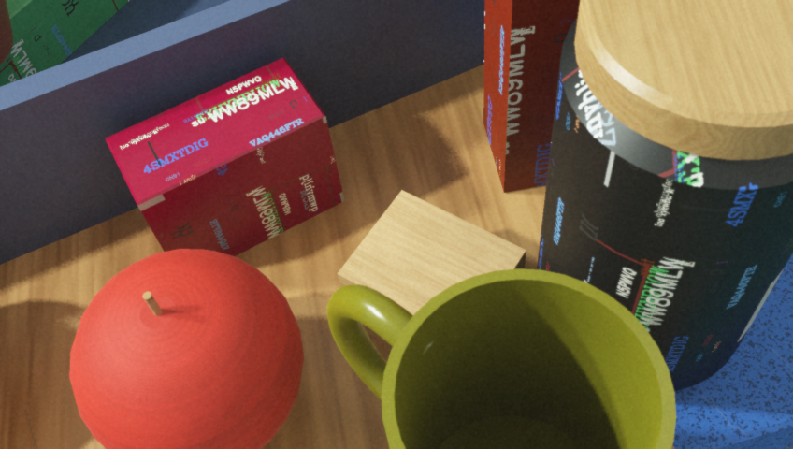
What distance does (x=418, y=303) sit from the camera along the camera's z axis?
27.6cm

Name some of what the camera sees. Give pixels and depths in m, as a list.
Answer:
- mug (510, 366): 0.256 m

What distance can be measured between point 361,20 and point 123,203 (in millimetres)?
123

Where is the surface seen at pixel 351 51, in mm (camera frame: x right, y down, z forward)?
(-18, -69, 343)

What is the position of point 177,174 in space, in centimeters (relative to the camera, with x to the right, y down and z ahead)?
(-7.6, -1.7, 29.5)

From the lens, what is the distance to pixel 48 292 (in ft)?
1.104

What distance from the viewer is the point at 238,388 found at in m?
0.248

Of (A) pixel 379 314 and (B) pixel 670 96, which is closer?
(B) pixel 670 96

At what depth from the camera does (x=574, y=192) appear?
8.92 inches

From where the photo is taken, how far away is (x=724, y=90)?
18.1 centimetres

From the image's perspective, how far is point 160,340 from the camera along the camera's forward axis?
0.245m

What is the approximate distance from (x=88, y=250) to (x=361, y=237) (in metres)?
0.111

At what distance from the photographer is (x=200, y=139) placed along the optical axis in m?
0.302

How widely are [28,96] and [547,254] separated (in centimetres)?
18.4

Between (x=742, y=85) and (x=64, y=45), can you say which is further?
(x=64, y=45)

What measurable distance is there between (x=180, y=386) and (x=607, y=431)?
0.125 m

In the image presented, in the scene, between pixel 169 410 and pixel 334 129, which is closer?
pixel 169 410

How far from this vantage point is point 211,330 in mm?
248
